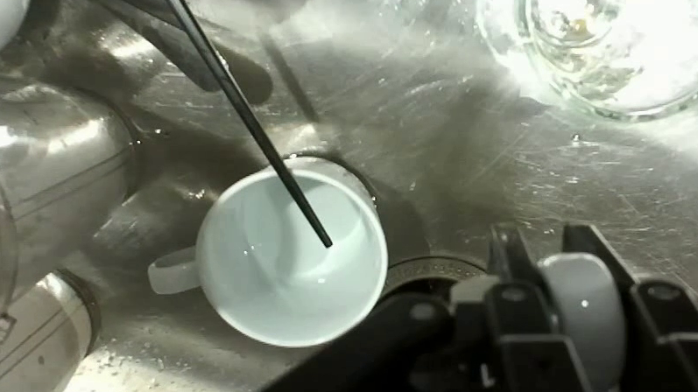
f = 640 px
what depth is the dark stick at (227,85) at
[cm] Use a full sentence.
Along the camera's viewing axis, the dark stick at (227,85) is 27.9 cm out.
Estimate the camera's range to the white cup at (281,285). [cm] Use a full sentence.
Along the camera's viewing axis, the white cup at (281,285) is 35.4 cm out.
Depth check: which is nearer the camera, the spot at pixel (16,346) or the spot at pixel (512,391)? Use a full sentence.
Of the spot at pixel (16,346) and the spot at pixel (512,391), nearest the camera position is the spot at pixel (512,391).
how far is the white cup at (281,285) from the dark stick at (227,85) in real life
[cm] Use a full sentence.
The distance separating the dark stick at (227,85) and the white cup at (281,285) is roughly 12.1 cm.
